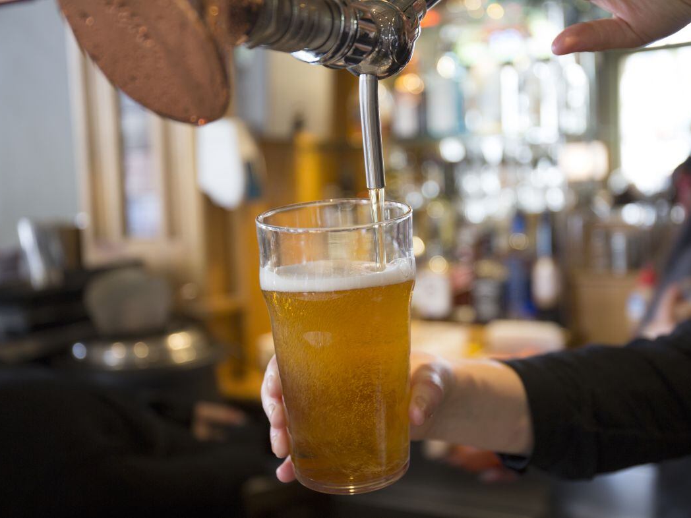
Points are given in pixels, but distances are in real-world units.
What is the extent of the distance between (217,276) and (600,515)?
1.90 metres

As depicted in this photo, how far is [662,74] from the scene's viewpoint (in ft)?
16.3

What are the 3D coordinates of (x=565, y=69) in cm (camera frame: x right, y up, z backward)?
(117, 101, -358)

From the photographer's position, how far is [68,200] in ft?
15.5

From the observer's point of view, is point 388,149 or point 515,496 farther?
point 388,149

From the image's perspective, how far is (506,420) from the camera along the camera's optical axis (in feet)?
3.15

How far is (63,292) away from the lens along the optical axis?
2.60 meters

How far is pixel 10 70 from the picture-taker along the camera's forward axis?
15.5 feet

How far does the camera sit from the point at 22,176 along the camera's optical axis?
4.86m

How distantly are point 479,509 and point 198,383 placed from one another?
3.60ft

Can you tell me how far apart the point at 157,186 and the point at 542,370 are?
241 cm

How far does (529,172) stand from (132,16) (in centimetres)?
355

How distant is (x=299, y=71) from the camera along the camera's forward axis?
3358 millimetres

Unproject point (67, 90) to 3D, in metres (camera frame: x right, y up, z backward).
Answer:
(-1.85, 1.12, -4.52)

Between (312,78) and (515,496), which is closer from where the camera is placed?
(515,496)

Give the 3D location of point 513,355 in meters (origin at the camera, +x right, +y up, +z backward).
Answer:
(0.72, -0.41, -2.89)

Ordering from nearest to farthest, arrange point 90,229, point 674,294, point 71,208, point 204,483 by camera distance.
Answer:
point 204,483, point 674,294, point 90,229, point 71,208

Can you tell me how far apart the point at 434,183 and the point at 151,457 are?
8.58 ft

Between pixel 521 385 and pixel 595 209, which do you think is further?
pixel 595 209

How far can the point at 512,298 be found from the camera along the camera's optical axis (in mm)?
3435

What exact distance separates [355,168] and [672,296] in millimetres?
2199

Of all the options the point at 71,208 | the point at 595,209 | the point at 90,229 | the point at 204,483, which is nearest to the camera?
the point at 204,483

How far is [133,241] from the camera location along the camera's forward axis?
3.19 meters
